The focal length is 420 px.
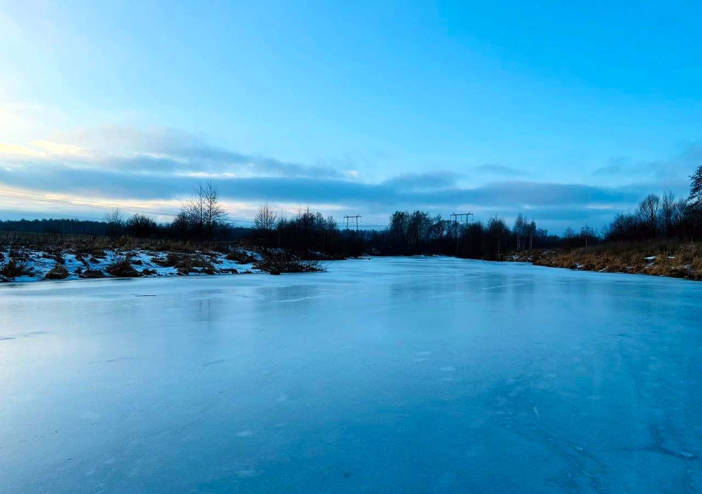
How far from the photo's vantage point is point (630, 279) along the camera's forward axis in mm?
12234

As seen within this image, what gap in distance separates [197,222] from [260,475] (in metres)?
25.6

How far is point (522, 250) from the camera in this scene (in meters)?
39.2

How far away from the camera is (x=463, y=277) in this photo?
42.9 ft

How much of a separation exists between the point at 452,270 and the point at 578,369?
578 inches

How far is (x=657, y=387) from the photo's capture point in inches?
98.9

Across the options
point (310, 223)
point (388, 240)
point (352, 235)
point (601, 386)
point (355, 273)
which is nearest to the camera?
point (601, 386)

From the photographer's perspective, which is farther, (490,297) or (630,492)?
(490,297)

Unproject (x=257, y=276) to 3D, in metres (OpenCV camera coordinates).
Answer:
(-2.76, 0.88, 12.35)

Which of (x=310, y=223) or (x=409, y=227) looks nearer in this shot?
(x=310, y=223)

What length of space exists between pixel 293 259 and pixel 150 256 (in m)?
4.83

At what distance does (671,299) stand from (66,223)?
5818cm

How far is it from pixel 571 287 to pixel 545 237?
7071 centimetres

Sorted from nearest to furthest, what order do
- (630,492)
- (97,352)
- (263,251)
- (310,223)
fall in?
(630,492)
(97,352)
(263,251)
(310,223)

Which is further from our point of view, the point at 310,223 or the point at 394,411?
the point at 310,223

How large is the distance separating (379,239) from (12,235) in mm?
54368

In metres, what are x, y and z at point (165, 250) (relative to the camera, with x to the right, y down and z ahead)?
(-6.54, 0.13, 14.74)

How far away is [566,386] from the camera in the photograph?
2.52m

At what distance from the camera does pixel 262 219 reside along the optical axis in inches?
955

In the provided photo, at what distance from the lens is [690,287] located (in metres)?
9.48

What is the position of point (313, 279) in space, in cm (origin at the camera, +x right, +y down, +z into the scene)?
(-103, 89, 1145)

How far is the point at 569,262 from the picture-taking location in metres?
20.7

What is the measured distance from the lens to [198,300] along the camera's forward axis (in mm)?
6383
